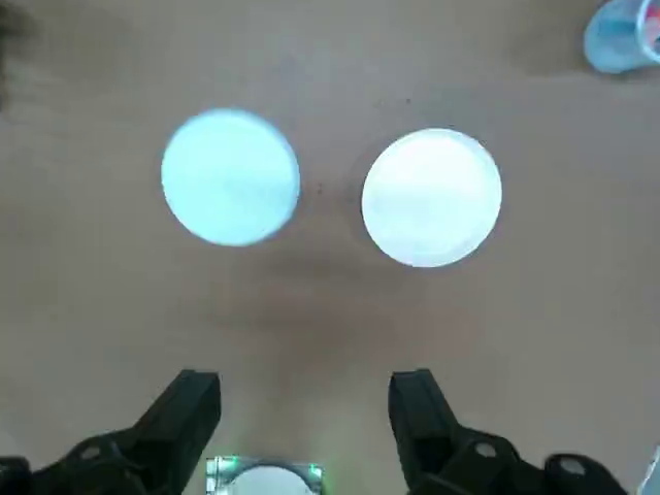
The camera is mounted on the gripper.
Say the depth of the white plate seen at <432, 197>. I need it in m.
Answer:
0.537 m
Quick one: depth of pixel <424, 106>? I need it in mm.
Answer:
505 mm
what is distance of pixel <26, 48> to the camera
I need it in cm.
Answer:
48.0 cm
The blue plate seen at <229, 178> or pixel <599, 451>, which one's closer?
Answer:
the blue plate seen at <229, 178>
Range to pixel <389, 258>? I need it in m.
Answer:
0.566 m
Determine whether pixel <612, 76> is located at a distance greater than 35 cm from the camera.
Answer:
yes
